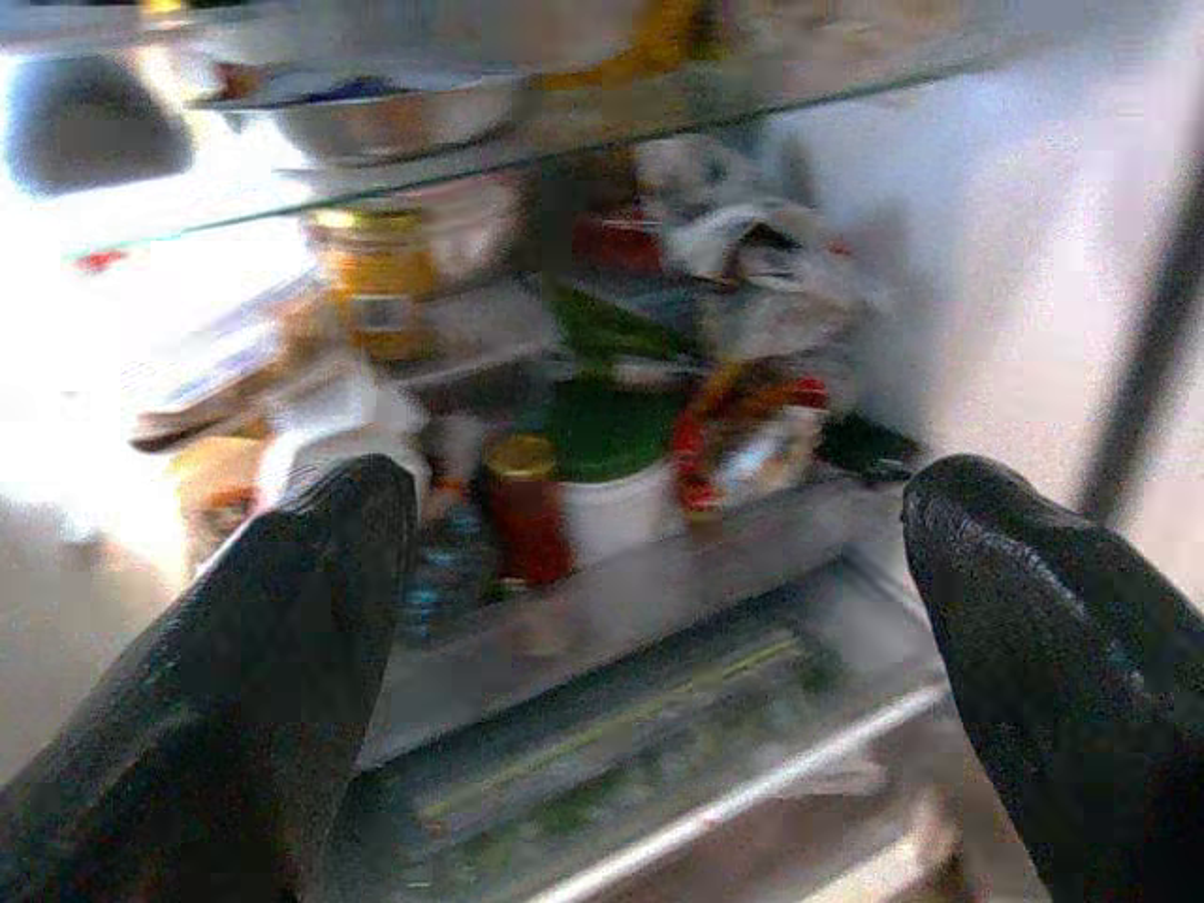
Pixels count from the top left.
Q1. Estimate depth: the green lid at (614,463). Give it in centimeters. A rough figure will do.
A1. Looks like 47 cm.

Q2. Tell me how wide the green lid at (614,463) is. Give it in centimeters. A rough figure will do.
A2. 8 cm or so.

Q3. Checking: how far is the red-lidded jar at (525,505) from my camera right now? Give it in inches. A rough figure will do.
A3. About 18 in.

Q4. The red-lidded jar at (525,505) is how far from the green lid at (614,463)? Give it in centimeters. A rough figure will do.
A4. I get 6 cm.

